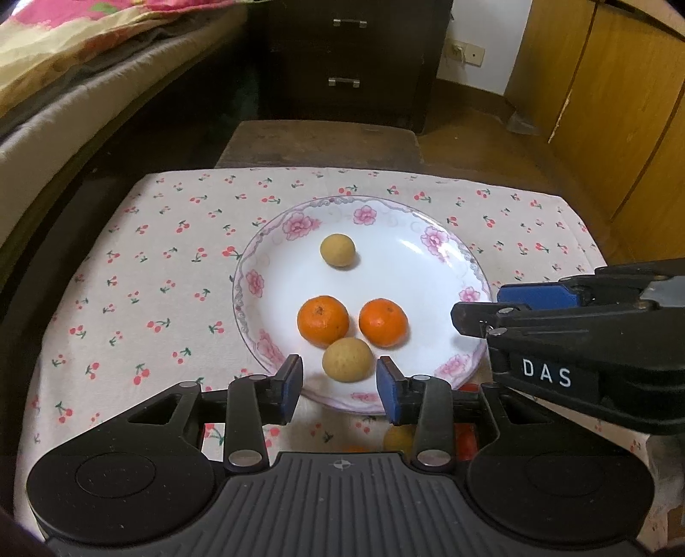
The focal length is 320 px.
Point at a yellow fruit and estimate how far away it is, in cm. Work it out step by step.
Position in the image: (348, 358)
Edge pixels: (348, 337), (348, 382)
Size in pixels = 382 − 337 = 45 px
Real size ≈ 2.8 cm
Distance = focal length × real size ÷ size in pixels = 320 × 2.8 ÷ 45 = 19.9 cm
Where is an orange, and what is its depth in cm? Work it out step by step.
Position in the image: (322, 316)
Edge pixels: (300, 333), (344, 307)
Size in pixels = √((344 − 300)² + (333 − 307)²) = 51 px
Real size ≈ 3.4 cm
Distance = focal length × real size ÷ size in pixels = 320 × 3.4 ÷ 51 = 21.3 cm
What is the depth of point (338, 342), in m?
0.196
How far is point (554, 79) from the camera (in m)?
0.758
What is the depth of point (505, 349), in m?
0.100
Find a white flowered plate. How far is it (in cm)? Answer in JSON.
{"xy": [412, 262], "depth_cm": 26.8}
